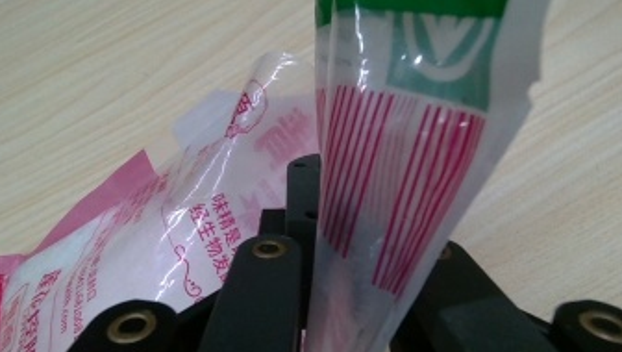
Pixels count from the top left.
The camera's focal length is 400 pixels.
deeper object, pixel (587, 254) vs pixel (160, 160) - pixel (160, 160)
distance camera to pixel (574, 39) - 18.2 cm
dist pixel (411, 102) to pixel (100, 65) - 23.8 cm
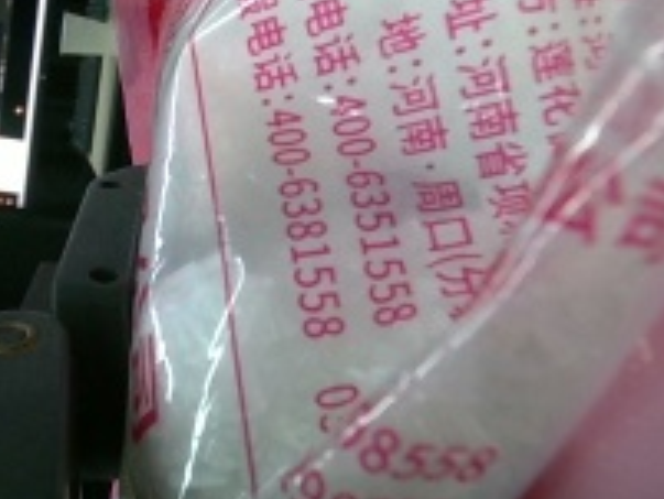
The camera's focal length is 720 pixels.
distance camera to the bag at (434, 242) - 7.6 cm
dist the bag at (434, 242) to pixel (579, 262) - 1.5 cm
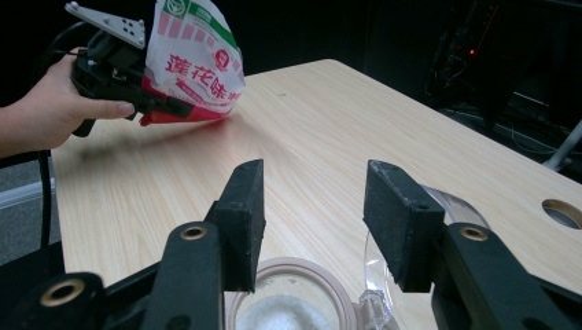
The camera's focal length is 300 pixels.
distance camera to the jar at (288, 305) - 19.2 cm
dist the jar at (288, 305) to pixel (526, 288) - 16.2 cm
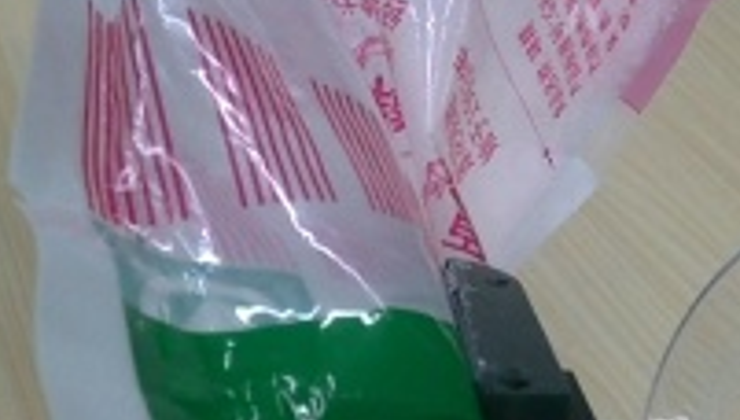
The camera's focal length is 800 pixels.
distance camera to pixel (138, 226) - 8.3 cm
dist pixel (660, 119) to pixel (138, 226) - 39.8 cm
